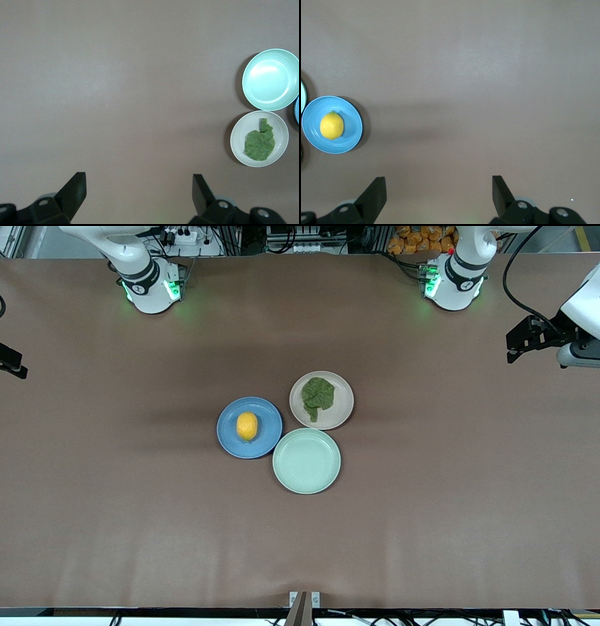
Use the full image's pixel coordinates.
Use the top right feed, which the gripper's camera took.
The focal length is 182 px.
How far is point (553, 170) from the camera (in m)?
0.647
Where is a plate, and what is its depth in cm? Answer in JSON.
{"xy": [347, 140], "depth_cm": 61.2}
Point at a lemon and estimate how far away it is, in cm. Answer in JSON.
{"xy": [331, 126], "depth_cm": 55.7}
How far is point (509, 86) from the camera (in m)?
0.595
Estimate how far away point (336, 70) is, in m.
0.586
